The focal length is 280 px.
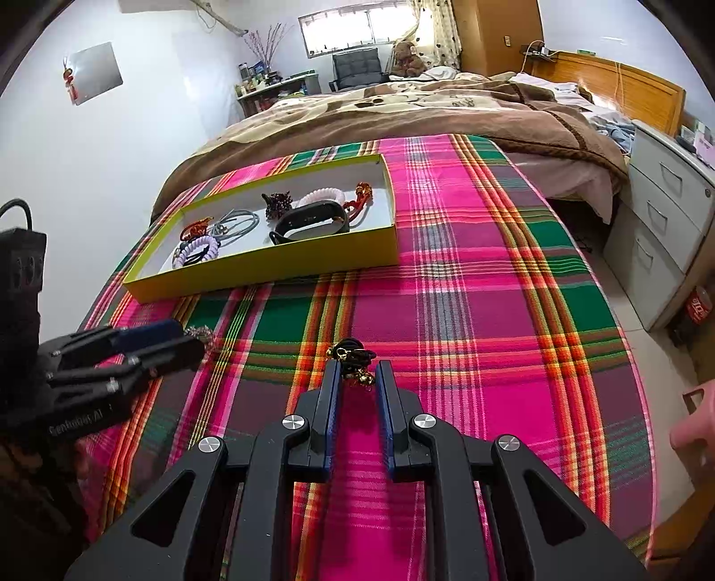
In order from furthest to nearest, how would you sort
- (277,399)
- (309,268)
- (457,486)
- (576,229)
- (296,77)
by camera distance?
(296,77) > (576,229) > (309,268) > (277,399) > (457,486)

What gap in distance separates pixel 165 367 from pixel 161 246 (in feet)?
0.757

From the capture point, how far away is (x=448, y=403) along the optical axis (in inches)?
4.92

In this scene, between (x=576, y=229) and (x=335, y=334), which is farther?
(x=576, y=229)

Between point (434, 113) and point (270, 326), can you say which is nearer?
point (270, 326)

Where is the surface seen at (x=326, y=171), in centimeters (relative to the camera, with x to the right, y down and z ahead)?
(-3.2, -14.4, 28.5)

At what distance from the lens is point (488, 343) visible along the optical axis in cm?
14.1

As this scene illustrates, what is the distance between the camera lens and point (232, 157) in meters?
0.717

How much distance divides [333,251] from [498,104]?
114.9 centimetres

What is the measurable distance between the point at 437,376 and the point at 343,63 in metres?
2.984

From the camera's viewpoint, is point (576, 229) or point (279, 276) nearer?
point (279, 276)

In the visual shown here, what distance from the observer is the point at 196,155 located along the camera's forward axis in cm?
80.4

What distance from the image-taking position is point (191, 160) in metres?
0.782

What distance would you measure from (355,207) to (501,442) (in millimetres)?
227

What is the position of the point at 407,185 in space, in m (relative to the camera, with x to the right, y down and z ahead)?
(0.056, -0.124, 0.275)

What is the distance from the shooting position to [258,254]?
0.187m

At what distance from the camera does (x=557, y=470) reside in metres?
0.084

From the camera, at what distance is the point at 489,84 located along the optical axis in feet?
2.954

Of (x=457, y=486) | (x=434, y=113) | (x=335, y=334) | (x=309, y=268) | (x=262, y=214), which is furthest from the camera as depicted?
(x=434, y=113)

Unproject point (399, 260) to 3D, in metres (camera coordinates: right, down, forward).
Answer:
(0.032, -0.029, 0.198)

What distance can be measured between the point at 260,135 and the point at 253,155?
0.169 meters

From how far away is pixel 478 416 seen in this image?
116 millimetres

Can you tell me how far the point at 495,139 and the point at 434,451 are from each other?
77.5cm
